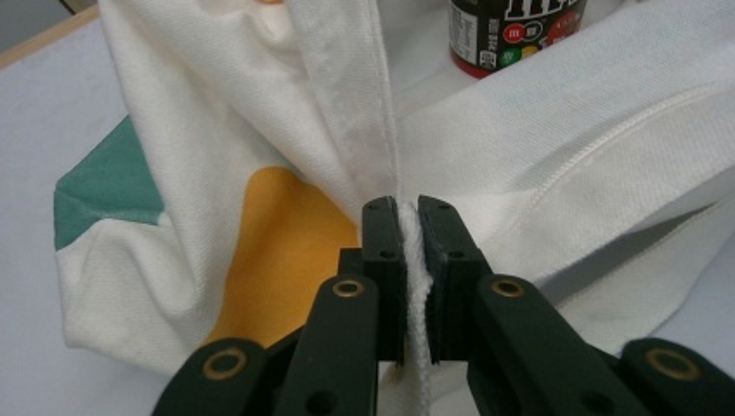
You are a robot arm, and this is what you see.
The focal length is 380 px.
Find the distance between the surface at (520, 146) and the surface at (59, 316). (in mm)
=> 214
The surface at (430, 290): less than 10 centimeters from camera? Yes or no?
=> yes
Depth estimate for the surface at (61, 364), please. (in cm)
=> 16.2
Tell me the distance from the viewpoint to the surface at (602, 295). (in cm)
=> 11.1
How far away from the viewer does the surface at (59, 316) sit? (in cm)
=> 17.5
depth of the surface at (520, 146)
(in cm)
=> 12.5
